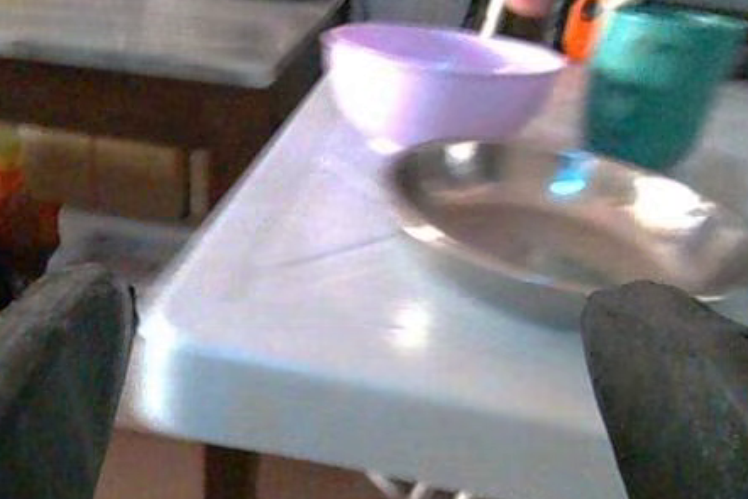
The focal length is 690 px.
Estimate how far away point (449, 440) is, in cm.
23.8
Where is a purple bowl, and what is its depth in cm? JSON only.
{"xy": [408, 83], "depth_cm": 38.6}
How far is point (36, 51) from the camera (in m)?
0.65
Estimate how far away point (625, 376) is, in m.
0.09
